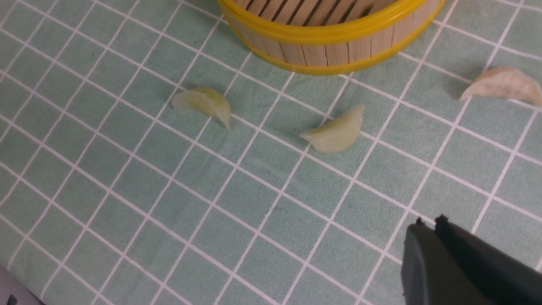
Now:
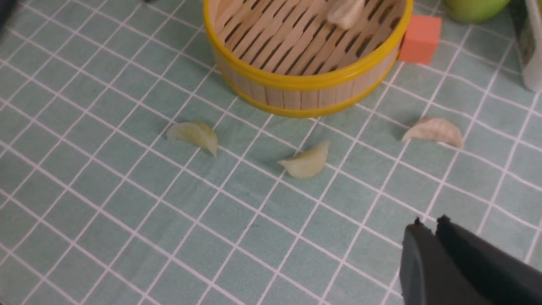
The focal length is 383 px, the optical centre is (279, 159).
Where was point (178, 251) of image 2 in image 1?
[195, 238]
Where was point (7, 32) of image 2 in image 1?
out of view
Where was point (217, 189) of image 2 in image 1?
[233, 166]
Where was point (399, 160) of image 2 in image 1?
[457, 125]
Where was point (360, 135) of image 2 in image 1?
[404, 94]
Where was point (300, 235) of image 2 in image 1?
[332, 221]
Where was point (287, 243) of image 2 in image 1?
[316, 230]
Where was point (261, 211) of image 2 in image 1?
[284, 191]
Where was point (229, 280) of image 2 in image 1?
[252, 270]
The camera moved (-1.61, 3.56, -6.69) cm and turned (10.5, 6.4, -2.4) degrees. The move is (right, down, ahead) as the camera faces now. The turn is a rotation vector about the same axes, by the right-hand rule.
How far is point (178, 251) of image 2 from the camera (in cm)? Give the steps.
In image 1: (195, 238)
Lens distortion: small
With the camera's turn undone = (195, 238) rotated by (-10.5, -6.4, 2.4) degrees = (137, 314)
Shift in y = 314 - 251 = 63 px
Pixels from centre = 314 - 159 = 155 px
Depth = (focal length * move down - pixels from centre * move ahead) / shift = (383 * 3.56 - 155 * (-6.69)) / 63 = (1363.48 - (-1036.95)) / 63 = 2400.43 / 63 = 38.1 cm
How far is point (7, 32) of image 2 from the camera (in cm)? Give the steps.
In image 1: out of view, so can't triangulate
Depth by eye ~ 52.0 cm
